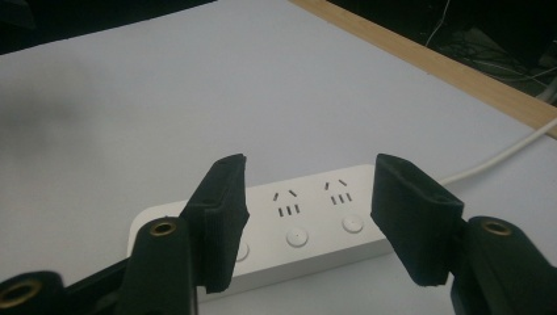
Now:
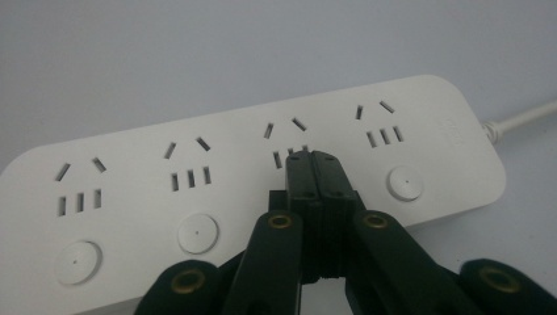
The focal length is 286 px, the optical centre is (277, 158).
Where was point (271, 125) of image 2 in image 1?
[277, 194]
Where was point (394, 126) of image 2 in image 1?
[347, 193]
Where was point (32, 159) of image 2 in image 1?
[147, 214]
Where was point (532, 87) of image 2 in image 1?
[442, 169]
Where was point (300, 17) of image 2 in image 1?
[294, 131]
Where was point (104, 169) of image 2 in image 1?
hidden
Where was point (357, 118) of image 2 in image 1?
[326, 189]
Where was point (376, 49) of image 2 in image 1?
[342, 149]
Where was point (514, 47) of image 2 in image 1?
[430, 146]
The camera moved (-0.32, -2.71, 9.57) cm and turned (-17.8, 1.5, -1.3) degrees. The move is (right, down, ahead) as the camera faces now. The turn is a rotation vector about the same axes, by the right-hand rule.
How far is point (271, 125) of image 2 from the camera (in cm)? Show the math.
Same point in image 1: (277, 194)
Lens distortion: small
Without the rotation = (277, 194) rotated by (17.8, -1.5, 1.3) degrees = (270, 104)
Disparity in y = 104 - 125 = -21 px
Pixels from centre = 104 - 158 = -54 px
Depth = (focal length * move down - pixels from centre * move ahead) / disparity = (286 * (-2.71) - (-54) * 9.57) / (-21) = (-775.06 - (-516.78)) / (-21) = -258.28 / (-21) = 12.3 cm
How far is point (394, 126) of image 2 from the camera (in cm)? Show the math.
Same point in image 1: (347, 193)
Lens distortion: small
Without the rotation = (347, 193) rotated by (17.8, -1.5, 1.3) degrees = (340, 105)
Disparity in x = 340 - 394 = -54 px
Pixels from centre = 340 - 277 = 63 px
Depth = (focal length * move right - pixels from centre * move ahead) / disparity = (286 * (-0.32) - 63 * 9.57) / (-54) = (-91.52 - 602.91) / (-54) = -694.43 / (-54) = 12.9 cm
